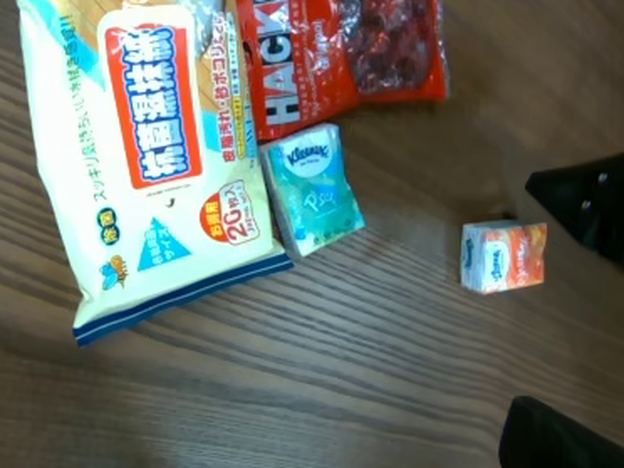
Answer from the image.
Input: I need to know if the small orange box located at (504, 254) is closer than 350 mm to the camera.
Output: no
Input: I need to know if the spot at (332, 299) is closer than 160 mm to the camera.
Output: no
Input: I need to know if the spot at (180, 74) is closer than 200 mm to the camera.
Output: no
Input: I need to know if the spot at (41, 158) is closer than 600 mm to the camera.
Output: yes
